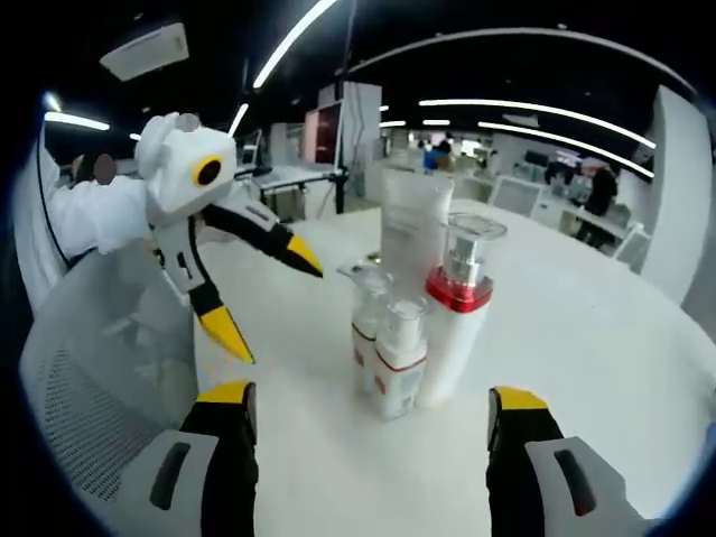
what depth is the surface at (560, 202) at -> 69.9 inches or so.
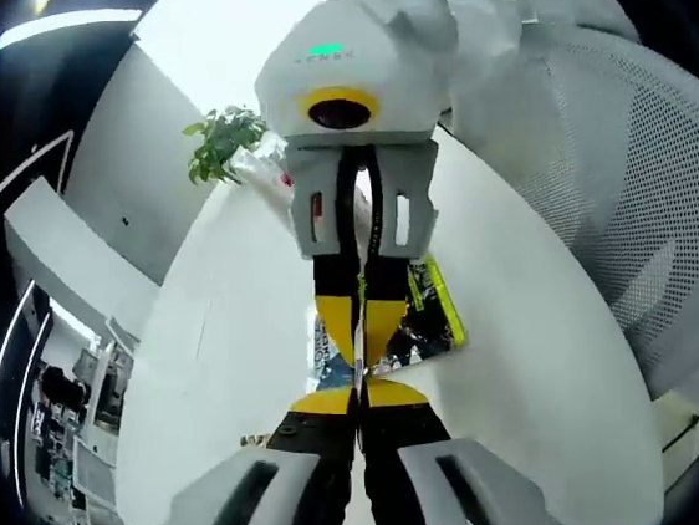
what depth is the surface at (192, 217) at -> 101.7 inches or so.
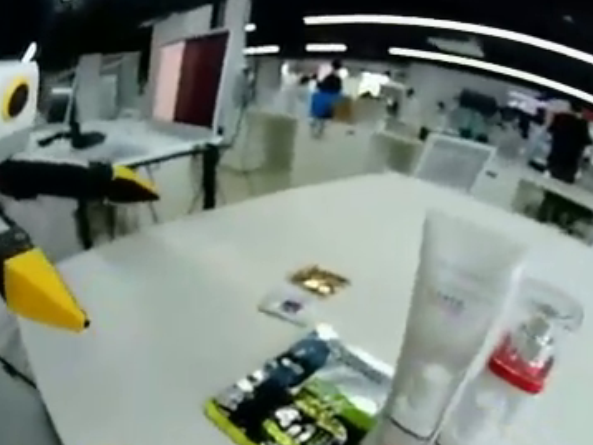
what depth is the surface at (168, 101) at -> 32.3 inches or so.
